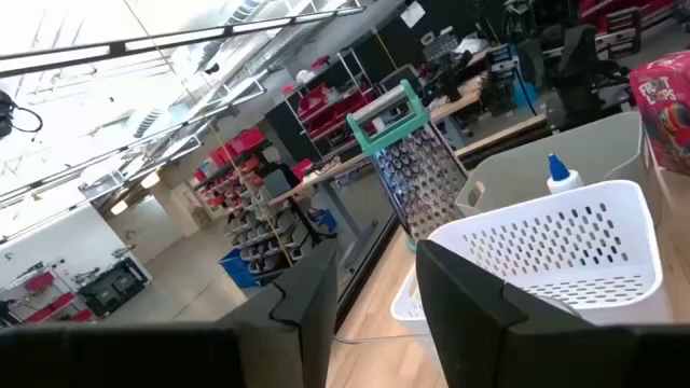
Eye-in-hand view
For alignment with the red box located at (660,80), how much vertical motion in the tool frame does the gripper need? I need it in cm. 4.7 up
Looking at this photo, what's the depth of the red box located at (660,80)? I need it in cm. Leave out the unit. 34.9
